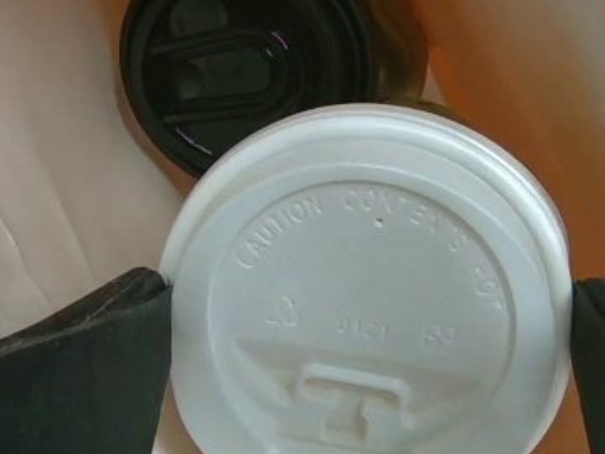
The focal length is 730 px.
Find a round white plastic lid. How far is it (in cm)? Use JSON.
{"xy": [367, 253], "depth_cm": 13.4}
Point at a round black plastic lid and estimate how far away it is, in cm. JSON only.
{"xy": [244, 54], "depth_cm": 22.5}
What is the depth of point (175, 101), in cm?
22.9
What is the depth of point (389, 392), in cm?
14.1
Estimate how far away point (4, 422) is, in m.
0.082
